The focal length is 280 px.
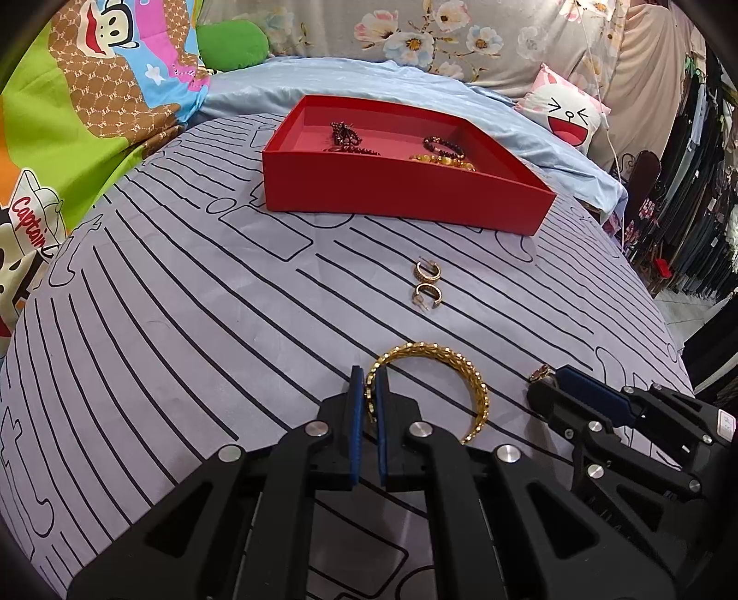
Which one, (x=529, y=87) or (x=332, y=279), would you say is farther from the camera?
(x=529, y=87)

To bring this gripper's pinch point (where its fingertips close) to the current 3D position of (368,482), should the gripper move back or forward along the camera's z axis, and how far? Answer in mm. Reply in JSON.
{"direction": "back", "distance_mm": 33}

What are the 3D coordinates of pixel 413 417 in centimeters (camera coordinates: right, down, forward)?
(1.5, 3.9, 8.8)

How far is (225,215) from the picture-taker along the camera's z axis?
0.627 ft

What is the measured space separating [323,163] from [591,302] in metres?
0.245

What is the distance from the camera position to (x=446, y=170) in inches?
7.11

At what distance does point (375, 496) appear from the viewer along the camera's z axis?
0.094m

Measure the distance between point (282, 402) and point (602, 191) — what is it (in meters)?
0.875

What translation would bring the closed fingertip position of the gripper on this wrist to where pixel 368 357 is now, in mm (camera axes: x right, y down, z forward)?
(0, -7, 7)

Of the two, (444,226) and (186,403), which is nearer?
(186,403)

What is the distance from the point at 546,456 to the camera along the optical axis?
0.110 m

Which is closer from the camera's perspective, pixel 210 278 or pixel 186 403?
pixel 186 403

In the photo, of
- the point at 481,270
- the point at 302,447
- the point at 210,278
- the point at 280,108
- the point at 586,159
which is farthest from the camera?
the point at 586,159

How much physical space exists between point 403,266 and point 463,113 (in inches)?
20.21

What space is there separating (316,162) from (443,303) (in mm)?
123

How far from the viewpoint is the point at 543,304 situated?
0.181 metres

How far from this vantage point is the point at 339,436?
0.253 feet

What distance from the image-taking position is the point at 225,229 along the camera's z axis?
181mm

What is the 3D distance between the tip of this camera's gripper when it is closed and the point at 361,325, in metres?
0.029

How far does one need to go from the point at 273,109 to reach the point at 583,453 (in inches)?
24.01

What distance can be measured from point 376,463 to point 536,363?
112 mm

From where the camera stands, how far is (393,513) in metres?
0.090

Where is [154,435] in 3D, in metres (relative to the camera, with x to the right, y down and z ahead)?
(-0.098, 0.062, 0.090)

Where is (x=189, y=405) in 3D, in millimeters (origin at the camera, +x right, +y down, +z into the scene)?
(-82, 48, 105)

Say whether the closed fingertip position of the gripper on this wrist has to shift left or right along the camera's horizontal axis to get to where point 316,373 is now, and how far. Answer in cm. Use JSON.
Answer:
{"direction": "left", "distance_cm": 2.4}

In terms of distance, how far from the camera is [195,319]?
5.24 inches

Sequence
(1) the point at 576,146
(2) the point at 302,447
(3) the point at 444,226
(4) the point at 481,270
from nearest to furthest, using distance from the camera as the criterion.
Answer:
(2) the point at 302,447 → (4) the point at 481,270 → (3) the point at 444,226 → (1) the point at 576,146
